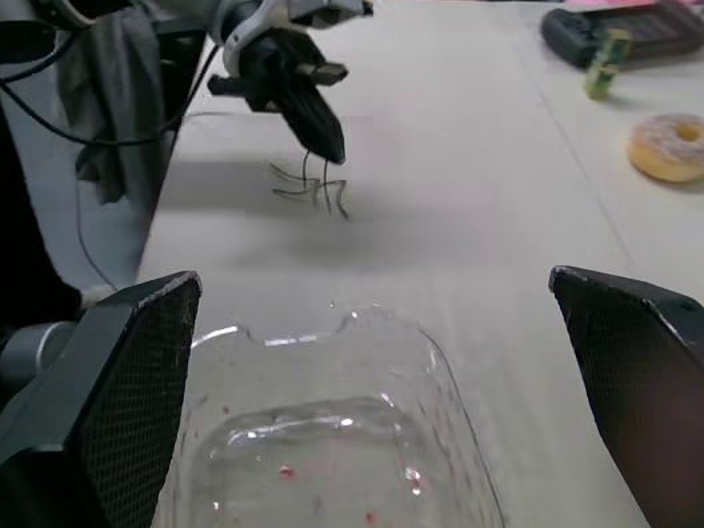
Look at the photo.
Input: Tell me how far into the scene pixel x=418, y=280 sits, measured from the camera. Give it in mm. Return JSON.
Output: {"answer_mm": 401}
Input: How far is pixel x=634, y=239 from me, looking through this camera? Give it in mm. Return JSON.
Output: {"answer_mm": 440}
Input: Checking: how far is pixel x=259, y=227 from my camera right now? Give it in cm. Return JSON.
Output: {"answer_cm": 43.0}
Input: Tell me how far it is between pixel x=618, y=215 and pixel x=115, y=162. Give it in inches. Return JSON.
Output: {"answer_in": 42.6}
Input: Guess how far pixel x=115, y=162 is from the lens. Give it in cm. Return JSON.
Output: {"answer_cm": 118.3}
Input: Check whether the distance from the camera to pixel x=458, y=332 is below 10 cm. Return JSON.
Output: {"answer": false}
